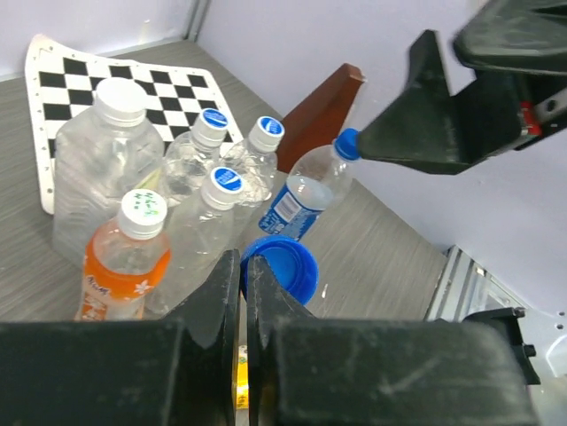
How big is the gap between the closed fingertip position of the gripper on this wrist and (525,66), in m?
0.130

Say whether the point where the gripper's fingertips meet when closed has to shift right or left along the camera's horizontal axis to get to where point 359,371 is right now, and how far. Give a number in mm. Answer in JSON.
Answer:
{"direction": "right", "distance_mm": 23}

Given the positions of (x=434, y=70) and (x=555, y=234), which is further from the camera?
(x=555, y=234)

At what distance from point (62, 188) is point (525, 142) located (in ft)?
1.150

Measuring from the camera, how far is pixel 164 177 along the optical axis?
1.194 ft

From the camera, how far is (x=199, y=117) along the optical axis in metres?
0.340

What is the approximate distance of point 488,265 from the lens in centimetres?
77.2

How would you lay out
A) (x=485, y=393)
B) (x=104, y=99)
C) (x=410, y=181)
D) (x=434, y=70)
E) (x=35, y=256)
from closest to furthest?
1. (x=485, y=393)
2. (x=434, y=70)
3. (x=104, y=99)
4. (x=35, y=256)
5. (x=410, y=181)

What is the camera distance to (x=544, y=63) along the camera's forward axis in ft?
0.498

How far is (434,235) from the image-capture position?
2.607ft

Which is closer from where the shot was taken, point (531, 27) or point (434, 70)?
point (531, 27)

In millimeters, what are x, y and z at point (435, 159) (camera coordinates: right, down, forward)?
(90, -32, 237)

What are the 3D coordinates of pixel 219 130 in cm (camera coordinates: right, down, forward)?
(-5.9, -7.5, 34.4)

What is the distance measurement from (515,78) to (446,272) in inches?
22.27

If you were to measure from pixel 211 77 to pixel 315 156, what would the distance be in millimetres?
443

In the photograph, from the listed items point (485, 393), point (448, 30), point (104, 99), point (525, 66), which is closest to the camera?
point (485, 393)

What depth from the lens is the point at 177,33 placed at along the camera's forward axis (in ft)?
2.675

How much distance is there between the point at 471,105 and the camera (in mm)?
244

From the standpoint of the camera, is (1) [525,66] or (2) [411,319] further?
(2) [411,319]

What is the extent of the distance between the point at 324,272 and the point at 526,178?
1.238ft

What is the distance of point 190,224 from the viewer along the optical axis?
31.8cm

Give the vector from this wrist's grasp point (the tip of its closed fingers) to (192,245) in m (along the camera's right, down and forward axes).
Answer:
(-0.062, 0.009, 0.180)

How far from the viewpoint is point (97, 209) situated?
32.8 cm

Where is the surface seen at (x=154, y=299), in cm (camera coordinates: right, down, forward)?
(-14.1, 9.4, 40.5)

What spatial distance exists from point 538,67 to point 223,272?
0.460 feet

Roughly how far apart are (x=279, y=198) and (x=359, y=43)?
38.8 centimetres

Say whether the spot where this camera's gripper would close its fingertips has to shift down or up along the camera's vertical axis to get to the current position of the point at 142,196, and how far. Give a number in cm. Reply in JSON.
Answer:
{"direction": "up", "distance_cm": 2.9}
